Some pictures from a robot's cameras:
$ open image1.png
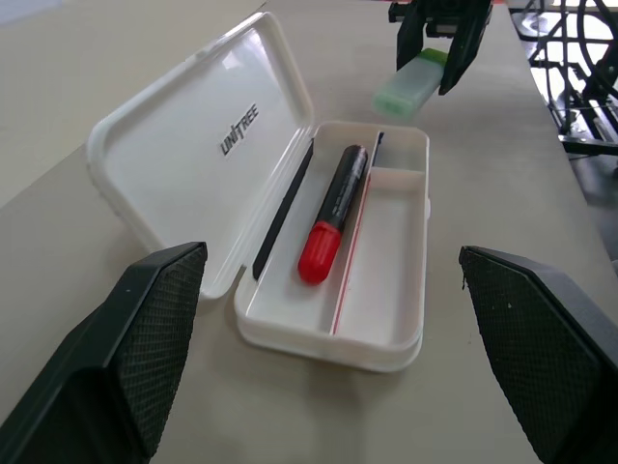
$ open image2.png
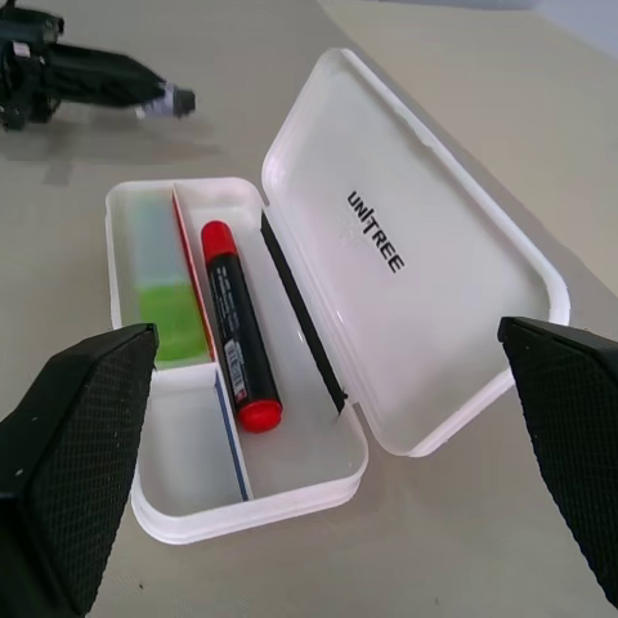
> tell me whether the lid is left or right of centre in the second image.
right
